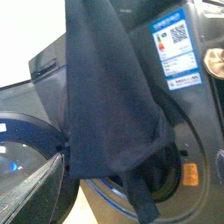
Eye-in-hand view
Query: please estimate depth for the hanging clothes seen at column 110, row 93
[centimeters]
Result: The depth is 29.6 centimeters.
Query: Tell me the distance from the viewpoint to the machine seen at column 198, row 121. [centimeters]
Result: Close to 34.3 centimeters.
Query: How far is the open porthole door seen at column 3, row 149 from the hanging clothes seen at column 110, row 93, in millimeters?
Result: About 485 millimeters apart.
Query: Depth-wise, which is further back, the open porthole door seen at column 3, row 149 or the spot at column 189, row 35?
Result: The open porthole door seen at column 3, row 149.
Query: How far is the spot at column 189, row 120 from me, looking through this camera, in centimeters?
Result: The spot at column 189, row 120 sits about 35.4 centimeters away.
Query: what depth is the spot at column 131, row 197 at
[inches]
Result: Maybe 14.7 inches.
